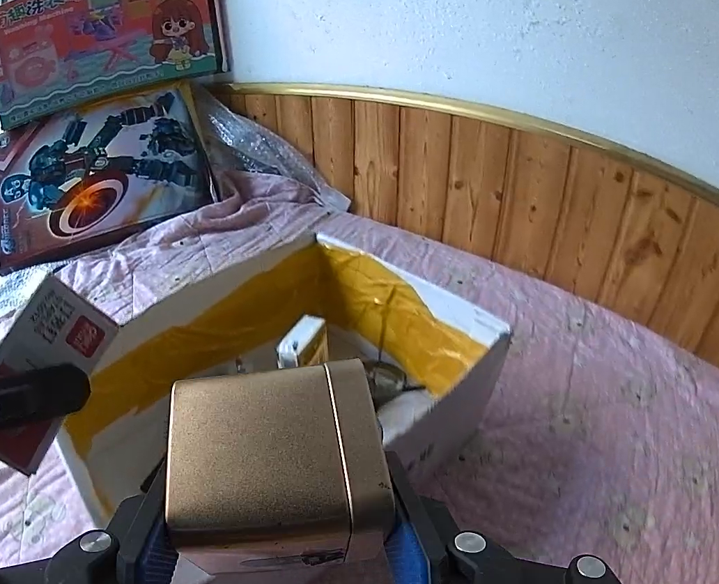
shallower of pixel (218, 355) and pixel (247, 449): Pixel (247, 449).
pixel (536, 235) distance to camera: 604 millimeters.
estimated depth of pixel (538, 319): 535 millimeters.
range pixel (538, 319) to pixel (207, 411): 517 millimeters.
